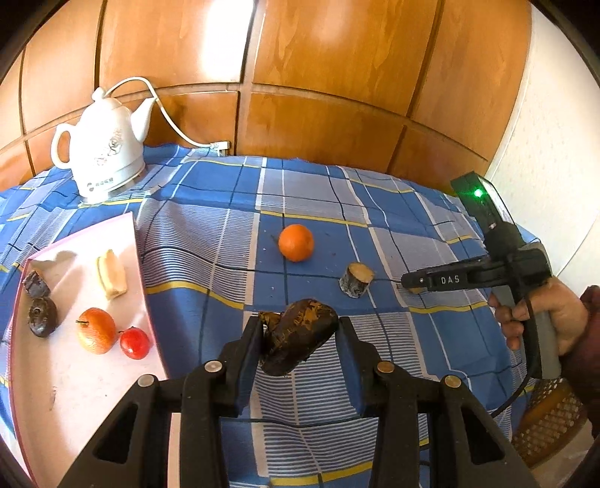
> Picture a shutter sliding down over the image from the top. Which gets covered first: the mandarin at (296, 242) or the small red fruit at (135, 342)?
the mandarin
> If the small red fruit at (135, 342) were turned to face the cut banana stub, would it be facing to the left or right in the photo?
right
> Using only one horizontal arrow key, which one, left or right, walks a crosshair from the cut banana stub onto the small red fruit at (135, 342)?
left
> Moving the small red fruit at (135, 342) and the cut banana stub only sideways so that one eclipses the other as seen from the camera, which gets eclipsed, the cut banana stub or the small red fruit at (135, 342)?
the cut banana stub
